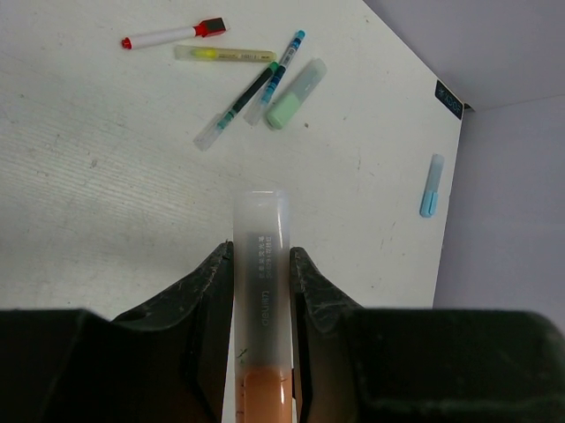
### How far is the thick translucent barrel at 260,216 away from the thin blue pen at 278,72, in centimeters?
It comes to 30.9 centimeters.

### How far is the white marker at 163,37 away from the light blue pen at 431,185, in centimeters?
It comes to 49.7 centimeters.

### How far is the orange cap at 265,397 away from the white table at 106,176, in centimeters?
It comes to 24.4 centimeters.

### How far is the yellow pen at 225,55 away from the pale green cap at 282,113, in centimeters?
It comes to 8.7 centimeters.

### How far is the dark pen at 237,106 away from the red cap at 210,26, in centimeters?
It comes to 8.0 centimeters.

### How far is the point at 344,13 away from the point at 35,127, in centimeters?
It comes to 40.7 centimeters.

